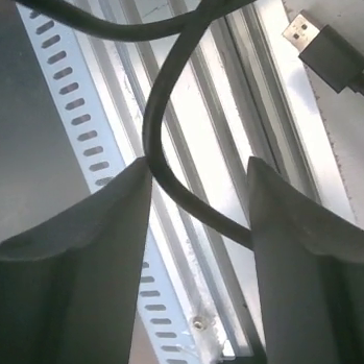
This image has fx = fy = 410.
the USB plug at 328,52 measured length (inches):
1.6
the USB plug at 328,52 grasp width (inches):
0.8
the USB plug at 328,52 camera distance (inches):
7.5
